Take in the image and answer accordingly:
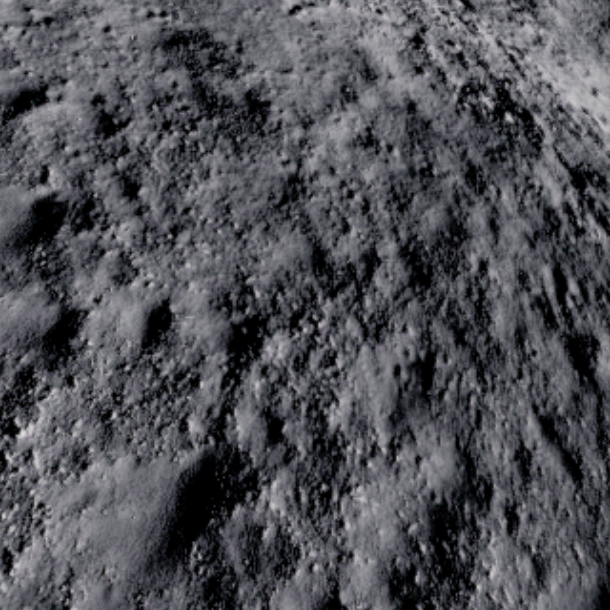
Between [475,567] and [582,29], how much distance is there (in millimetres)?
51233

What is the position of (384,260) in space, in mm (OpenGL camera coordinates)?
(1477, 823, -10903)

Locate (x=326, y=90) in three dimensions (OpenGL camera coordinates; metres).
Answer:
(0.56, 4.92, -13.81)

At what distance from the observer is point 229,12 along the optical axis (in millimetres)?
13957

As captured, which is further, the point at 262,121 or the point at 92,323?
the point at 262,121

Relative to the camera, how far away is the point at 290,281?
9.53 metres

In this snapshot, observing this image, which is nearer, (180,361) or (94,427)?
(94,427)

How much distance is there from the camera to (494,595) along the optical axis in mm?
7646

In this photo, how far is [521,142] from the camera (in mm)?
17668

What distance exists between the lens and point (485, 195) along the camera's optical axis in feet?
46.3

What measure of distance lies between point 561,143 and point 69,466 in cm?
1852

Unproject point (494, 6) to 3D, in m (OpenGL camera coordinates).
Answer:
(11.40, 17.83, -34.70)

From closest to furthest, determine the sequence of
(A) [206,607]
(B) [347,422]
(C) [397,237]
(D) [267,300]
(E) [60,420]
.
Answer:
(A) [206,607] → (E) [60,420] → (B) [347,422] → (D) [267,300] → (C) [397,237]

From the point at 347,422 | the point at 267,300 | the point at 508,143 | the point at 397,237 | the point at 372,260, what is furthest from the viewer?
the point at 508,143

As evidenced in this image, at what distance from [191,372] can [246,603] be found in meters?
2.73

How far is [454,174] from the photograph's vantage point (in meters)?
14.1

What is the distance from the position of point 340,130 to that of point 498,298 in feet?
16.1

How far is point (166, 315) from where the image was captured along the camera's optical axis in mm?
8228

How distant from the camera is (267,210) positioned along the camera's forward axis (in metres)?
10.3

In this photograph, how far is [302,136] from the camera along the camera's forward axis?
12.1 metres

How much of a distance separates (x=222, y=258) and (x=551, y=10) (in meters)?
47.8

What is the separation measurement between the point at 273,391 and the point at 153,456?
1770 mm

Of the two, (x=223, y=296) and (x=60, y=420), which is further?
(x=223, y=296)
